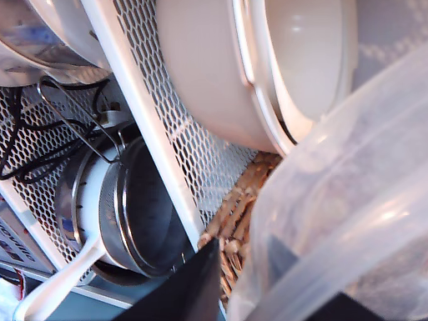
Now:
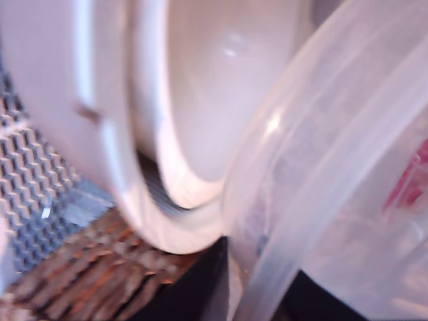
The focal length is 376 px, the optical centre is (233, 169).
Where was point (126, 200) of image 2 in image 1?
[274, 134]
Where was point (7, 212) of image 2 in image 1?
[189, 184]
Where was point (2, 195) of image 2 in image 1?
[185, 173]
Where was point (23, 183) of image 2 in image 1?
[193, 164]
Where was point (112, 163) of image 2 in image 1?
[263, 113]
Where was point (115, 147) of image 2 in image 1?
[263, 103]
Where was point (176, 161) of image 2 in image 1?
[291, 109]
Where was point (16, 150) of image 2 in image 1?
[184, 143]
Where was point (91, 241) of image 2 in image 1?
[240, 194]
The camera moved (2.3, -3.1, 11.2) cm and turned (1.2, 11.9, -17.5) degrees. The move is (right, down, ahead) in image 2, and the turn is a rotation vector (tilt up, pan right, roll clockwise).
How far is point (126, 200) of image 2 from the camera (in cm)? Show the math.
Same point in image 1: (274, 134)
Lens distortion: small
Without the rotation = (274, 134) rotated by (-1.2, -11.9, 17.5) degrees = (204, 144)
Shift in x = 204 - 126 = 78 px
Pixels from centre = 204 - 233 = -29 px
Depth = (focal length * move right - pixels from centre * move ahead) / shift = (376 * 2.3 - (-29) * 11.2) / 78 = (864.8 - (-324.8)) / 78 = 1189.6 / 78 = 15.3 cm
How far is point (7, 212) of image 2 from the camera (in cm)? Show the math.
Same point in image 1: (189, 184)
Lens distortion: small
Without the rotation = (189, 184) rotated by (-1.2, -11.9, 17.5) degrees = (104, 166)
Shift in x = 104 - 7 = 97 px
Pixels from centre = 104 - 233 = -129 px
Depth = (focal length * move right - pixels from centre * move ahead) / shift = (376 * 2.3 - (-129) * 11.2) / 97 = (864.8 - (-1444.8)) / 97 = 2309.6 / 97 = 23.8 cm
